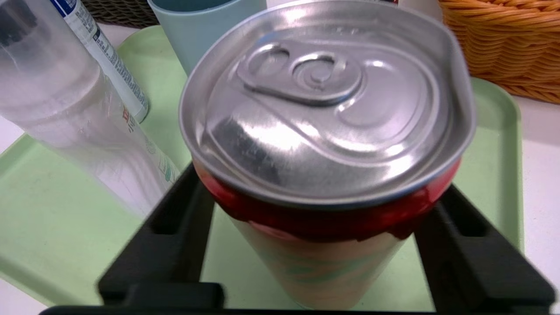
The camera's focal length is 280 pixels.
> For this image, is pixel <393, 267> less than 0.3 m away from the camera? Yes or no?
Yes
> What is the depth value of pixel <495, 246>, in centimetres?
6.9 cm
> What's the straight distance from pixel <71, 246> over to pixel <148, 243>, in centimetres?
17.8 cm
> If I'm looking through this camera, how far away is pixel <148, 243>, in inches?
2.8 in
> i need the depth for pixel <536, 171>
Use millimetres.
198 mm
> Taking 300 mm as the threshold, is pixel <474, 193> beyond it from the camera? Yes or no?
No
